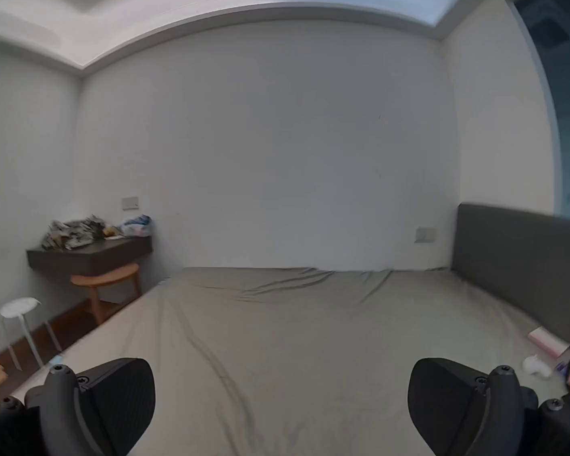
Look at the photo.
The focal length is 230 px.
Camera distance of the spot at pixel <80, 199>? 62.0in.
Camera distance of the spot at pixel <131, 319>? 31.2in.
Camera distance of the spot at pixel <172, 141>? 57.5in.
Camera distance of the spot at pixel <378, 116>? 53.2in.
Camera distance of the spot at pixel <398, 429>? 13.4in.
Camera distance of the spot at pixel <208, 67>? 53.8in.
